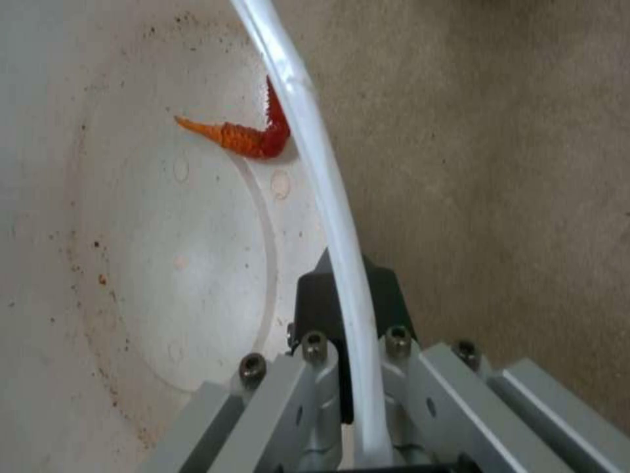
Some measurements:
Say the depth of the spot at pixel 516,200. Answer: 59.6 cm
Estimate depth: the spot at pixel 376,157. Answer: 70.5 cm
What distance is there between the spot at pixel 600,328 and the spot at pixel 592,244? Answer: 11.4 cm
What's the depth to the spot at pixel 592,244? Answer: 55.3 cm
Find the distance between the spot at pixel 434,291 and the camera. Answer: 68.2 cm
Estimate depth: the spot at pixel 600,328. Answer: 56.4 cm
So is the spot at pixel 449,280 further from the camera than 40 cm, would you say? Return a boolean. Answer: True
